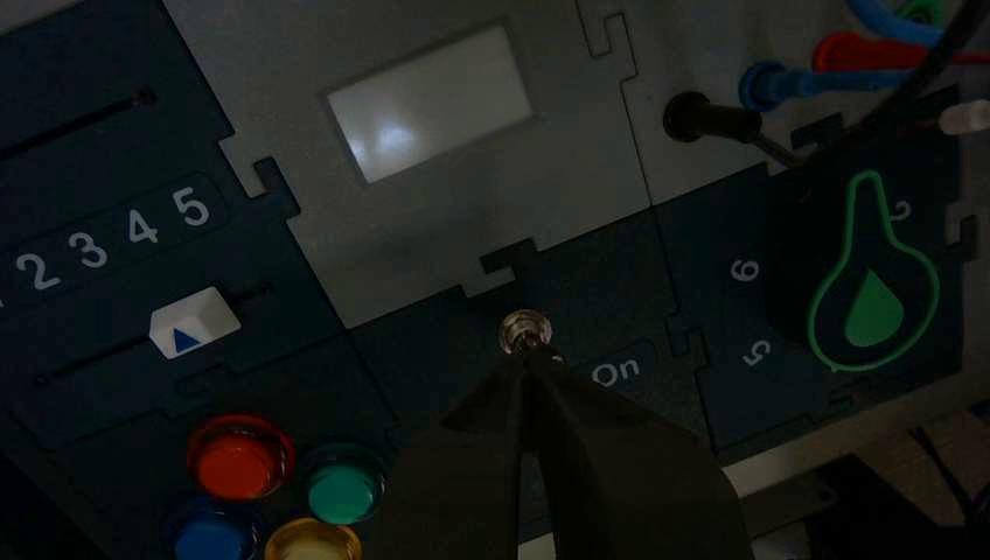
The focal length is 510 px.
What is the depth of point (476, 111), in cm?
13.0
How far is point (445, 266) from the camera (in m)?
0.144
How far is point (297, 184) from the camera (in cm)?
13.0
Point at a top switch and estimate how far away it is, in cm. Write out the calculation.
Pixel: (524, 331)
Edges: (498, 336), (550, 323)
Span in pixels = sqrt((550 - 498)**2 + (336 - 323)**2) = 54 px
True span ~ 1.6 cm
Distance from the camera = focal length * true span / span in pixels = 510 * 1.6 / 54 = 15.1 cm
